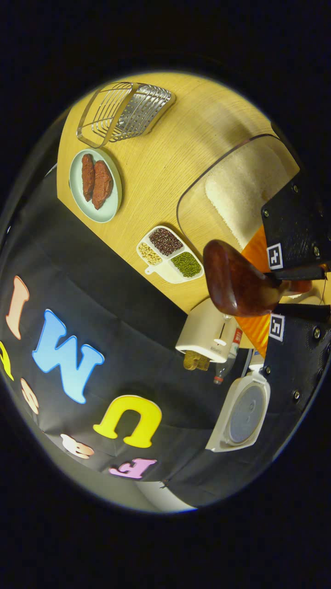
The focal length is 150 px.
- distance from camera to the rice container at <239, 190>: 6in
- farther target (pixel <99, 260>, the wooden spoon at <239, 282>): Pixel <99, 260>
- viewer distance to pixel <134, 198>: 10in
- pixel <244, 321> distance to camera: 4in
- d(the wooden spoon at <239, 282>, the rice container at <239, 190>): 7in
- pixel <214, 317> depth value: 13in
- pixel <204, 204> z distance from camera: 8in
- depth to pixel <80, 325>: 18in
